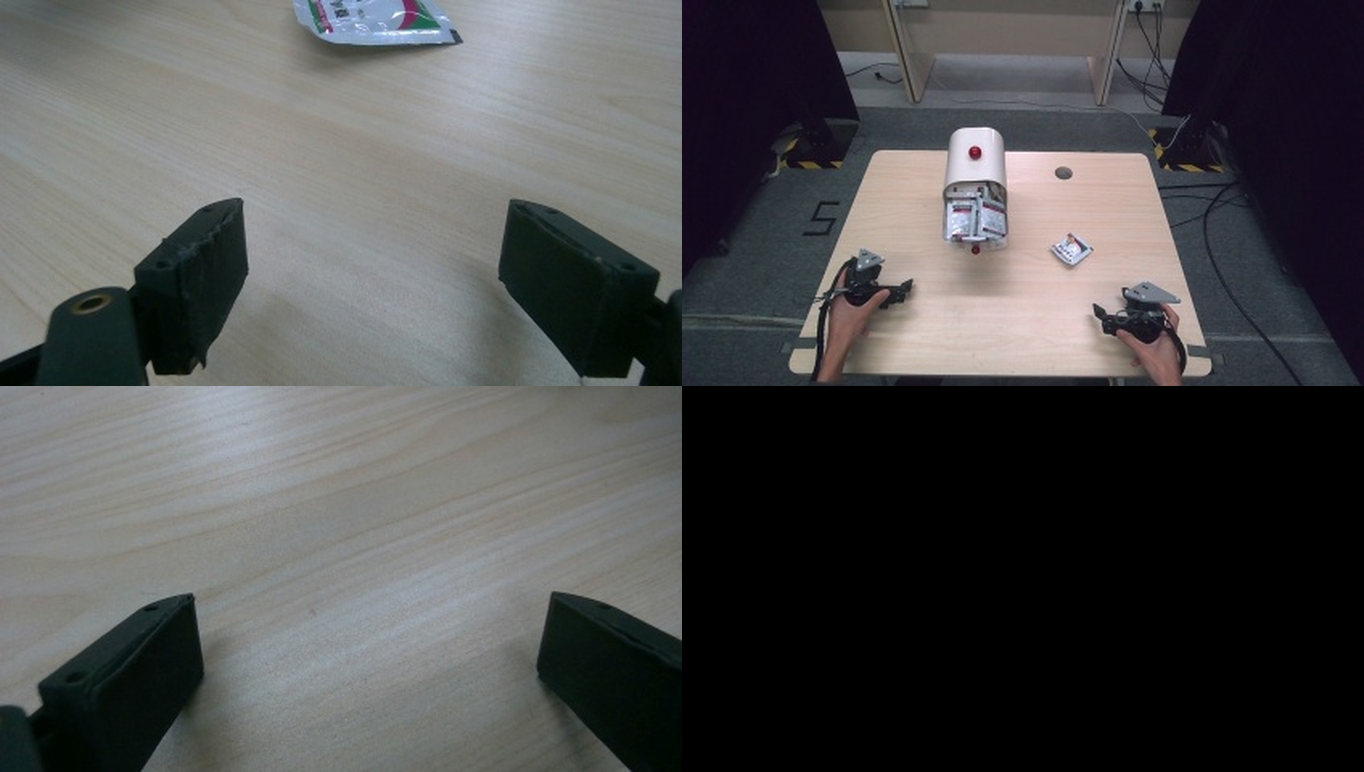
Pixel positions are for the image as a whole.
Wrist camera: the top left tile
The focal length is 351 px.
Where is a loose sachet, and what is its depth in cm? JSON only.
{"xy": [370, 18], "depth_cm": 18.1}
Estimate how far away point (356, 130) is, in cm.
15.2
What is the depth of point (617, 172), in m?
0.130
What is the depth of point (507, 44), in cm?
17.7
